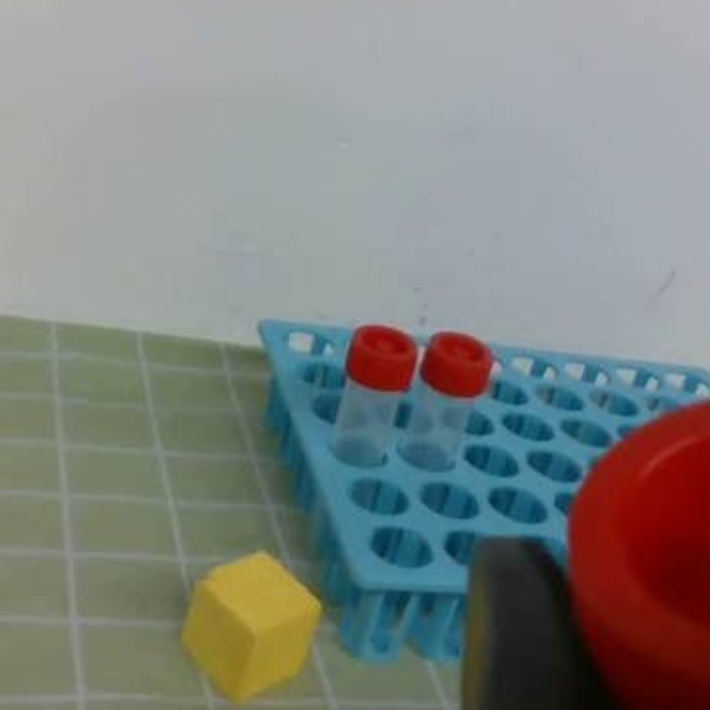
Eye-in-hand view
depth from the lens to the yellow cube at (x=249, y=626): 437 millimeters
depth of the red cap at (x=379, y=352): 500 millimeters
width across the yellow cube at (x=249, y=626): 50 millimeters
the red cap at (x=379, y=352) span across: 29 millimeters
